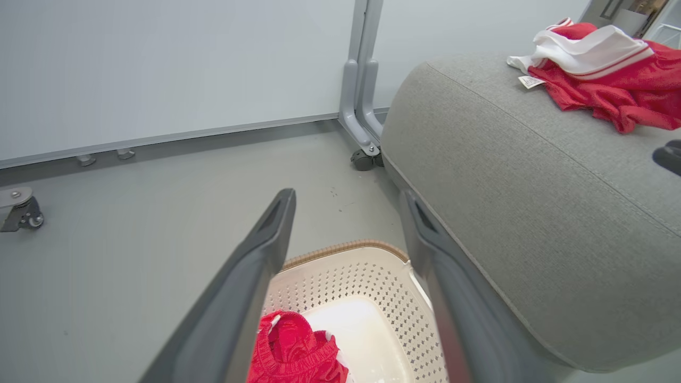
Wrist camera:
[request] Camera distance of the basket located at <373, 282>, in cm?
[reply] Around 44.3cm.
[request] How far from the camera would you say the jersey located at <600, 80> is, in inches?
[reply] 13.3in.
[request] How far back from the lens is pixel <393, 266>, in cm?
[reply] 40.1cm from the camera.
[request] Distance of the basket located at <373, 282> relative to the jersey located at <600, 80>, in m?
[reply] Somewhere around 0.444m.
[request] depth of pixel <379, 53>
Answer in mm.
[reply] Approximately 733mm.
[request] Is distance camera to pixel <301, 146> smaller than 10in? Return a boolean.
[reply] false
